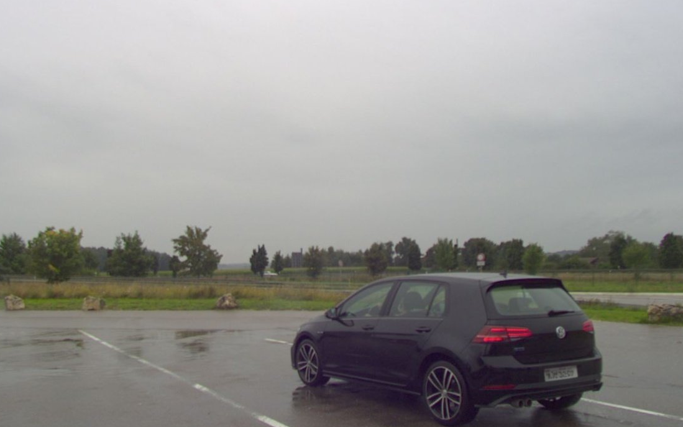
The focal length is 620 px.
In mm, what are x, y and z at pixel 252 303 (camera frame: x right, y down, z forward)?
(-3894, 3758, 26315)

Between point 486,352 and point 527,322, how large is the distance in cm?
43

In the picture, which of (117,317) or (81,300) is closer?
(117,317)

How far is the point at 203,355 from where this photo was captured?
38.4 ft

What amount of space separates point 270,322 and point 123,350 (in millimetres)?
6905

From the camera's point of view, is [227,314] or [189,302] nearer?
[227,314]

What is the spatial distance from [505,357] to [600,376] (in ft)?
2.96

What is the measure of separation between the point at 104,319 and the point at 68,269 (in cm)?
4211

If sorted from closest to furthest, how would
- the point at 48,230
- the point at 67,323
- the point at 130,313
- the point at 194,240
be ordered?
the point at 67,323 → the point at 130,313 → the point at 48,230 → the point at 194,240

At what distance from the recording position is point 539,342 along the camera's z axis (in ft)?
18.0

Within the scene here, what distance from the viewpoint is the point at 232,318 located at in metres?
21.4

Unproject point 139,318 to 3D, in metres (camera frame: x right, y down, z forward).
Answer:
(-7.66, 3.85, 22.64)

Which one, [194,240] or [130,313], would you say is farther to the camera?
[194,240]

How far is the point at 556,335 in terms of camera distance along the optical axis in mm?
5558

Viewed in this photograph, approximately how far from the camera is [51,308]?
89.3 ft

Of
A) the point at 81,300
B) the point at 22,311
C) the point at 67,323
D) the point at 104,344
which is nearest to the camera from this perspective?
the point at 104,344

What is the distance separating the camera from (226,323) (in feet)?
65.9

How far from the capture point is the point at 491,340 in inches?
219

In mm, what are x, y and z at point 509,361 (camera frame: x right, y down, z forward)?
(1431, 1238, 5407)

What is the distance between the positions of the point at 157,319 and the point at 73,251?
42.4 metres

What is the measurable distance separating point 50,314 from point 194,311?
651 centimetres

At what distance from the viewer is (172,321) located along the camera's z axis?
2103cm

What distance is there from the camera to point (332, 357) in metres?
7.83
